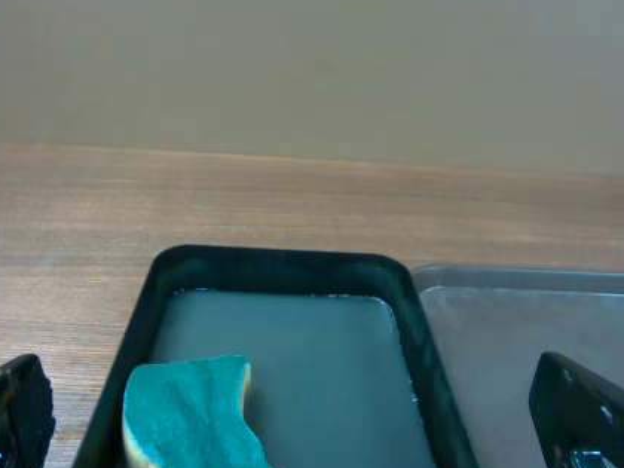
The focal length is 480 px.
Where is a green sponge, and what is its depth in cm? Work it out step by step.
Location: (190, 437)
Opposite edges: (123, 428), (243, 415)
Span in pixels = √((243 - 123)² + (428 - 415)²) = 121 px
True span ≈ 6.0 cm
Distance = focal length × true span / span in pixels = 480 × 6.0 / 121 = 23.8 cm
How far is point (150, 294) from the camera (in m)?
0.334
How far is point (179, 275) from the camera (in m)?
0.368
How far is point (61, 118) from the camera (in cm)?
60.1
